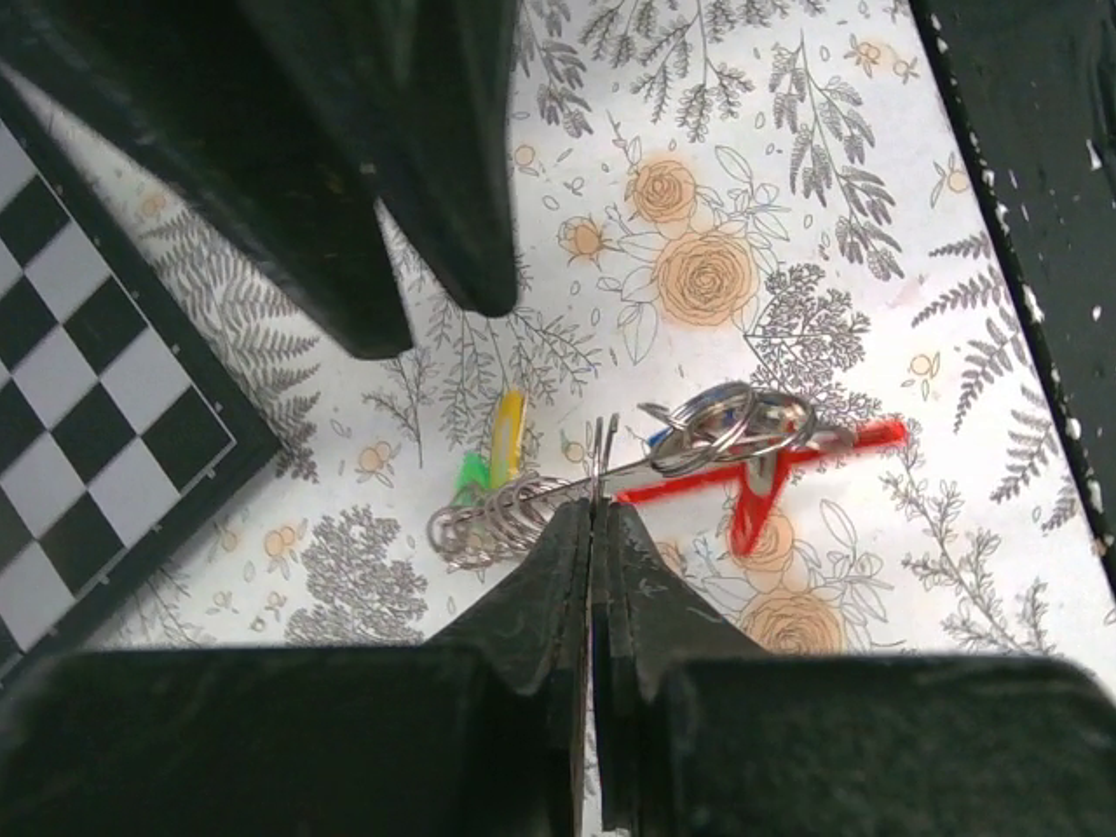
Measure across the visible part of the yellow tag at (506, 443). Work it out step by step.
Real size ≈ 4.1 cm
Opposite edges: (503, 486), (511, 389)
Size in the image = √((511 − 503)² + (486 − 389)²) = 97 px
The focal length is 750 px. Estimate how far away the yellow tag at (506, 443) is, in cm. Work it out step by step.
Distance = focal length × real size ÷ size in the image = 750 × 4.1 ÷ 97 = 31.7 cm
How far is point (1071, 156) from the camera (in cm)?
27.8
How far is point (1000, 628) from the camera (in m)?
0.271
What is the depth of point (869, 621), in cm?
28.0
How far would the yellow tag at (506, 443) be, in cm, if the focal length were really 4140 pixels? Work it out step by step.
Distance = focal length × real size ÷ size in the image = 4140 × 4.1 ÷ 97 = 175.0 cm
